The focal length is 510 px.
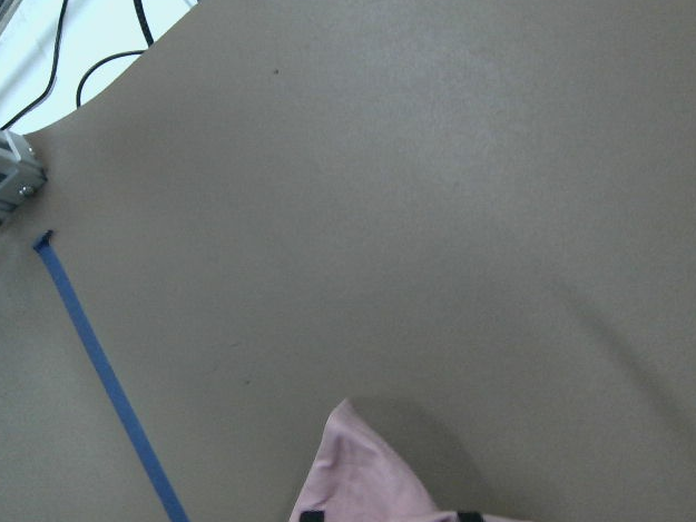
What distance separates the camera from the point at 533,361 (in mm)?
237

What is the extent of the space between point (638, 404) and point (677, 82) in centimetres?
14.9

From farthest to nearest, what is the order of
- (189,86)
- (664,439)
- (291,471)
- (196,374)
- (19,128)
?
1. (19,128)
2. (189,86)
3. (196,374)
4. (291,471)
5. (664,439)

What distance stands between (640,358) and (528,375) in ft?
0.157

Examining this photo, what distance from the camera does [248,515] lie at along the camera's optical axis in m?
0.265

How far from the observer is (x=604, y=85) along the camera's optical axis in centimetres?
24.9

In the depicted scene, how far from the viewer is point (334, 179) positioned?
0.281m

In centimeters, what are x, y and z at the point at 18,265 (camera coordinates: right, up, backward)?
(-21.5, -0.3, -33.5)

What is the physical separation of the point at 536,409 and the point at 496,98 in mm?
153

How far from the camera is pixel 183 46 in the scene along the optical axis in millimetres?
325

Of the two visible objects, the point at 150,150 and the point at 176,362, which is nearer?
the point at 176,362

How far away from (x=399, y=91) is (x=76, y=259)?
222mm

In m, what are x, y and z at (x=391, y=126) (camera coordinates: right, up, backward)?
(0.023, 0.072, -0.277)

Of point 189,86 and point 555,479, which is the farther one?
point 189,86

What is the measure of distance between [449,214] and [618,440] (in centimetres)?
12.7

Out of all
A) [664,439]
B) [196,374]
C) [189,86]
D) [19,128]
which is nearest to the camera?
[664,439]

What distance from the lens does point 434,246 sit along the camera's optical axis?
0.260 meters

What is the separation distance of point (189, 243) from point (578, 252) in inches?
8.23

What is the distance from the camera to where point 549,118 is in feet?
0.833

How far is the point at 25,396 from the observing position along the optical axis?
12.49 inches

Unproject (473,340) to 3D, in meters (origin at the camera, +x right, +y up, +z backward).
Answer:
(0.060, -0.038, -0.247)

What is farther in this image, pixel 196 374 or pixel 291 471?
pixel 196 374

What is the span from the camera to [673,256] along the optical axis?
0.750ft
